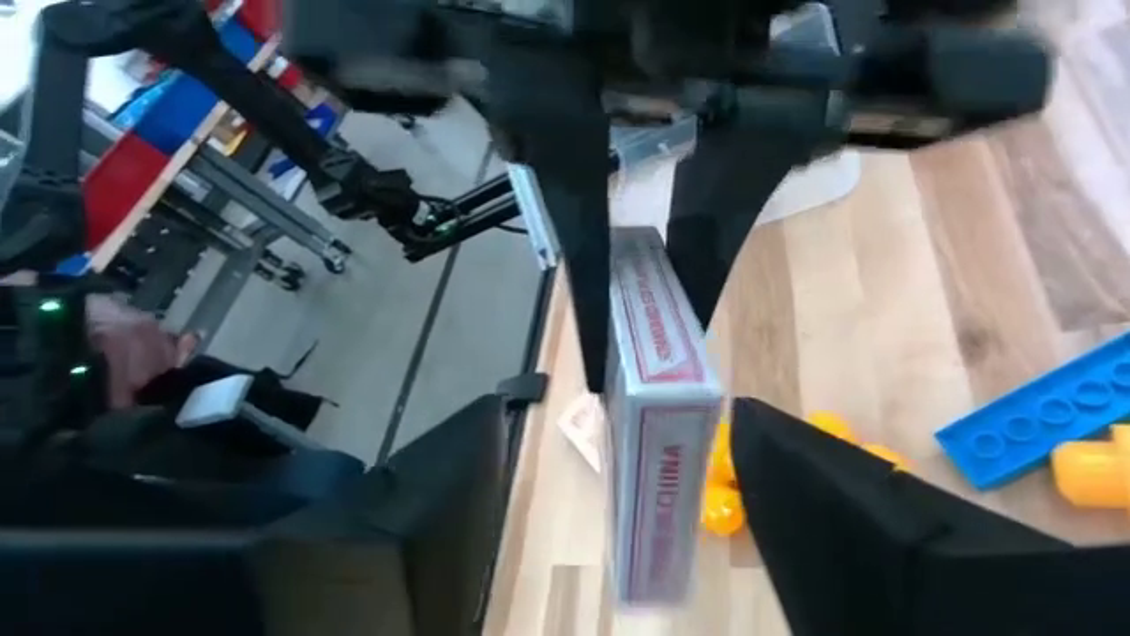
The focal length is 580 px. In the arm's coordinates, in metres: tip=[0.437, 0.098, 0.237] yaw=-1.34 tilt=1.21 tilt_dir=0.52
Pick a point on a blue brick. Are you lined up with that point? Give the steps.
Blue brick: at (1062, 408)
Spot straight below the gripper: (621, 418)
Gap right in the picture ≈ 0.101 m
Gap up in the picture ≈ 0.090 m
Picture right, in the arm's axes = (cos(yaw), sin(yaw)) = (cos(-1.34), sin(-1.34)) = (0.229, -0.973)
Picture up, in the arm's axes = (-sin(yaw), cos(yaw)) = (0.973, 0.229)
Move = gap right × picture right + gap up × picture up = 0.101 × (0.229, -0.973) + 0.090 × (0.973, 0.229) = (0.111, -0.078) m
Target = tip + move = (0.437, 0.098) + (0.111, -0.078) = (0.548, 0.020) m
Length of the move = √(0.111² + (-0.078)²) = 0.136 m
Lined up (within 0.02 m)? 0.136 ≥ 0.02, so no
